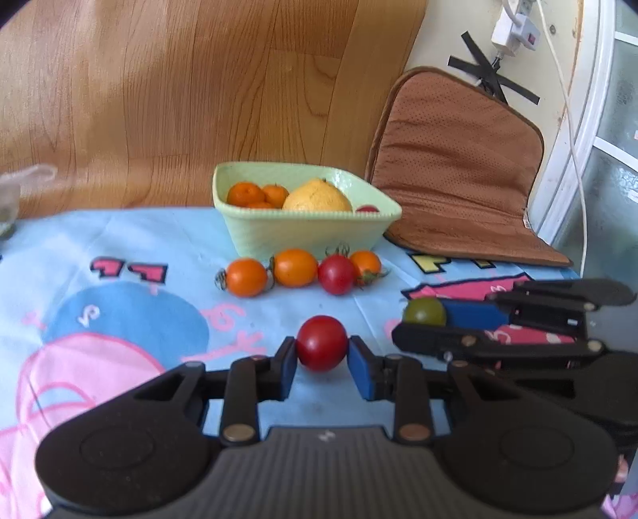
Query: In this picture, how far from the camera is the point at (444, 92), in cm? Digits only.
Result: 33.8
Query: What's the range from the camera to the point at (280, 94), in cm? Digits only.
Result: 31.3
Query: Let me know the depth of the point at (259, 370). I need it in cm. Digits only.
Result: 10.4
Query: Need depth of the point at (270, 125) from the camera. I need it in cm. Digits only.
Result: 33.8
